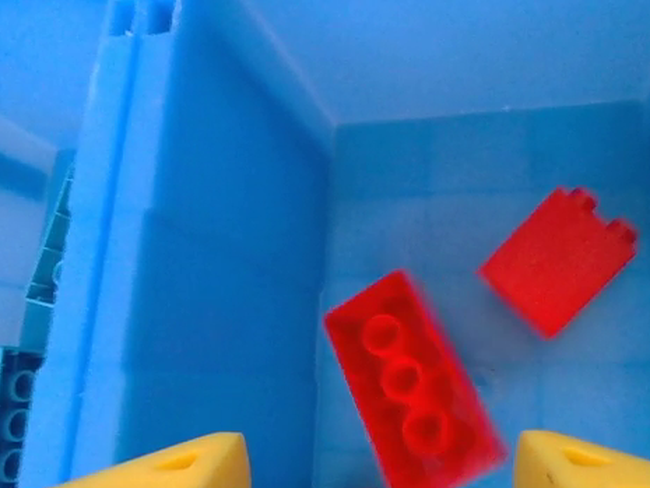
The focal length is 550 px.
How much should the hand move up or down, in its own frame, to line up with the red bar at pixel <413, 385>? The gripper should go 0.030 m down.
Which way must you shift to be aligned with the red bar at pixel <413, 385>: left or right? Right, judging by the image.
